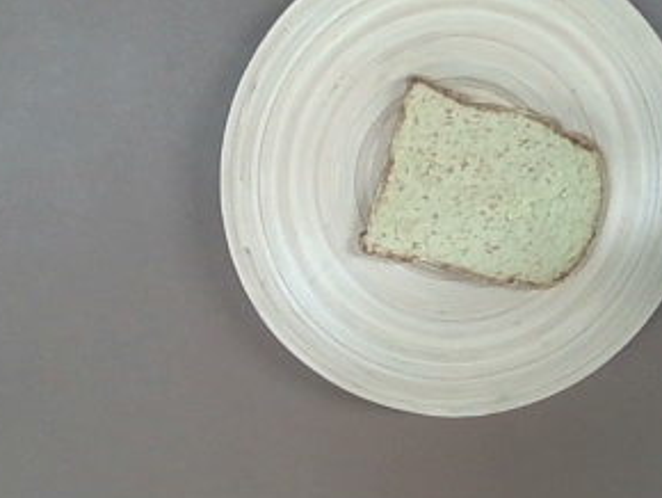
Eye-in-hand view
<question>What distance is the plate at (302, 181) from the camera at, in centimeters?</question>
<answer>Its depth is about 57.6 centimeters.</answer>
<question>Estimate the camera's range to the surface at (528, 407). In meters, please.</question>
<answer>The surface at (528, 407) sits about 0.613 meters away.</answer>
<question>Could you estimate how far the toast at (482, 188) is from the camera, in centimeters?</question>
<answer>56.6 centimeters or so.</answer>
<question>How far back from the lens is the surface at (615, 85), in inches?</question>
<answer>About 21.8 inches.</answer>
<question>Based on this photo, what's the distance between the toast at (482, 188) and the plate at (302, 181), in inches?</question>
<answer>Somewhere around 4.6 inches.</answer>
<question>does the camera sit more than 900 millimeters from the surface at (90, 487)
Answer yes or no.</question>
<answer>No</answer>
